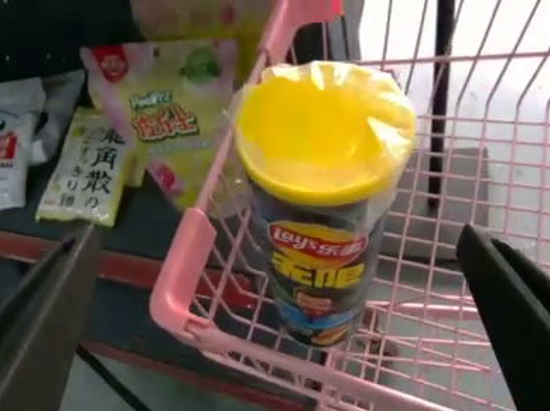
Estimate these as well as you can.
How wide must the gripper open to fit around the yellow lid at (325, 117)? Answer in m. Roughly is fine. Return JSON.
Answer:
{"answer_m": 0.07}
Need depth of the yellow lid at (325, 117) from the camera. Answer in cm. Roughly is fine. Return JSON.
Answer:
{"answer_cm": 18}
